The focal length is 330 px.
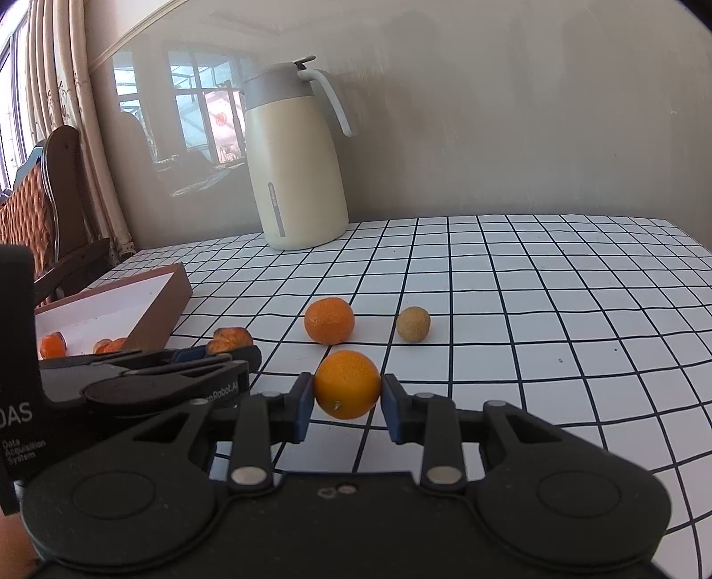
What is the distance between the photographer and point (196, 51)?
18.30 inches

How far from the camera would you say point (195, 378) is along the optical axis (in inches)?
5.00

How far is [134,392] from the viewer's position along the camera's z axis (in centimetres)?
10.8

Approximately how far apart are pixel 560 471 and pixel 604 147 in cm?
57.2

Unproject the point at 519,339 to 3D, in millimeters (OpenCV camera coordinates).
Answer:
(128, 27, 228)

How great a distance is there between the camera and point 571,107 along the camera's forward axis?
0.366 m

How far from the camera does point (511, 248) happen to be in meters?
0.363

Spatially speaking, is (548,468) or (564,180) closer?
(548,468)

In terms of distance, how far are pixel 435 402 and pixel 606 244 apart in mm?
406

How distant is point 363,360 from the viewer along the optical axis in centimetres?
14.1

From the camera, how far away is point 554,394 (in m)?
0.174

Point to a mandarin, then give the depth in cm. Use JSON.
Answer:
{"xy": [329, 321], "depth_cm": 24.9}

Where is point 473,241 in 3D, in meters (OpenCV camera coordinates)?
(0.158, -0.079, 0.399)

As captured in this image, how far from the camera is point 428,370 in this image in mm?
221

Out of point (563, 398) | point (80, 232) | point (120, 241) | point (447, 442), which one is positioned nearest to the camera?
point (447, 442)

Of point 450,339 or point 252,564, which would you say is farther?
point 450,339

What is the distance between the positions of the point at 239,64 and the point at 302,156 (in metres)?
0.284

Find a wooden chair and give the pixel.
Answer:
[45,200]

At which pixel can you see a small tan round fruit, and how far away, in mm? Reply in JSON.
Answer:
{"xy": [412, 324], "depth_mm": 235}

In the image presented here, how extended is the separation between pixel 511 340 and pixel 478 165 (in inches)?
13.82
